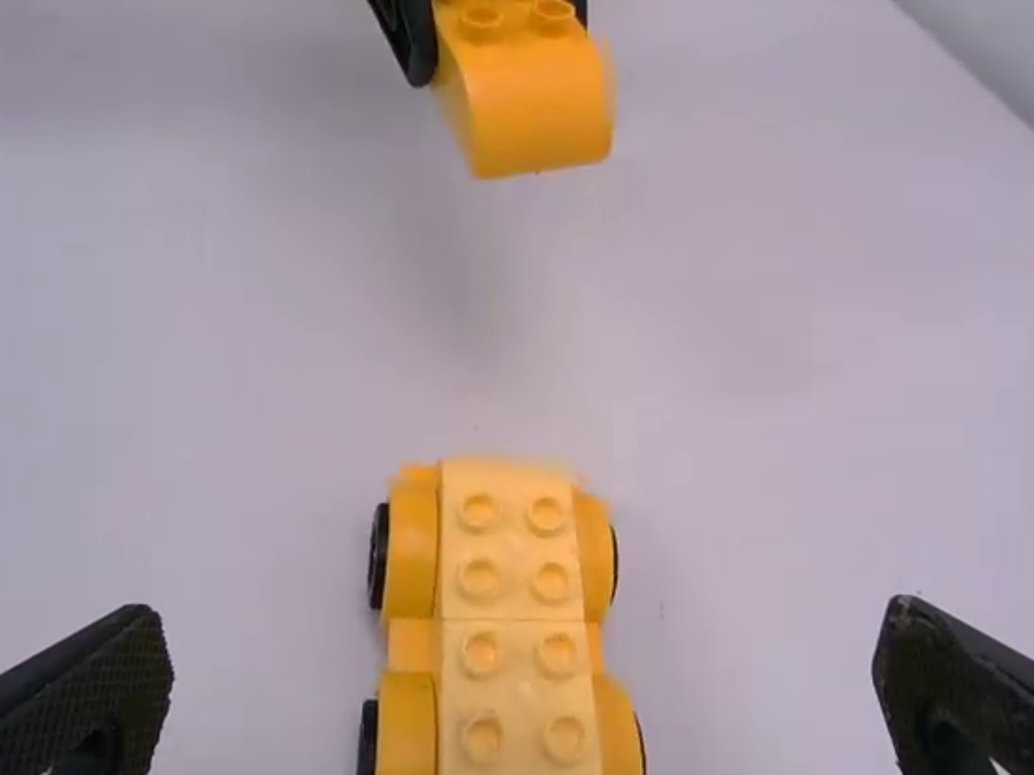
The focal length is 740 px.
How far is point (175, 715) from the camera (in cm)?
16.9
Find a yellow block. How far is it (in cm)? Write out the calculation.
Position in the image: (522, 83)
Edges: (433, 80), (602, 56)
Span in pixels = sqrt((602 - 433)**2 + (80 - 56)**2) = 171 px
Real span ~ 3.7 cm
Depth = focal length * real span / span in pixels = 740 * 3.7 / 171 = 16.0 cm
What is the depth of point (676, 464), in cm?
24.0
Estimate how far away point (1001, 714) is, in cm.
7.0
